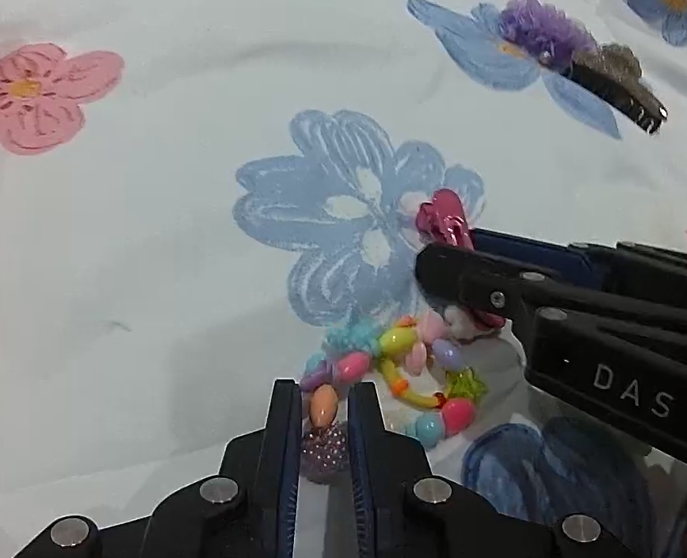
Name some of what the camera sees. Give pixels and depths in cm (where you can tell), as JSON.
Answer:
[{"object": "floral sheet", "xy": [187, 83], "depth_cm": 19.4}, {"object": "colourful bead bracelet", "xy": [400, 376]}]

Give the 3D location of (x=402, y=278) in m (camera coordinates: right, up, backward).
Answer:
(0.021, 0.000, -0.175)

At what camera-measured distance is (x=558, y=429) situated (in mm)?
149

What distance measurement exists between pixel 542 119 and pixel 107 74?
231 millimetres

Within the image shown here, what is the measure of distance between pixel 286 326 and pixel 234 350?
18 mm

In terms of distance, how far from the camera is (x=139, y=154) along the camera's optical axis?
16.9 cm

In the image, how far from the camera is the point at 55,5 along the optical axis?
0.201 metres

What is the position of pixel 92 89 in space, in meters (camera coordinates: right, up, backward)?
(-0.108, 0.082, -0.180)

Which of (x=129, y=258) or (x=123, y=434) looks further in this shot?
(x=129, y=258)

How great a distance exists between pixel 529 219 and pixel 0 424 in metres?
0.220

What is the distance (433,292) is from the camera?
0.170 metres

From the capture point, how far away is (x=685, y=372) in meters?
0.079

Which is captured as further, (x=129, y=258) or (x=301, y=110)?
(x=301, y=110)

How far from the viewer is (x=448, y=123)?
0.749 ft

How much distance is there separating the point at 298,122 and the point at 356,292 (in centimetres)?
8.2

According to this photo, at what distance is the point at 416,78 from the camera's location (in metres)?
0.238

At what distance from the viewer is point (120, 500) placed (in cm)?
10.6

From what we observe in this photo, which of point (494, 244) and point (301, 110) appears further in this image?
point (301, 110)
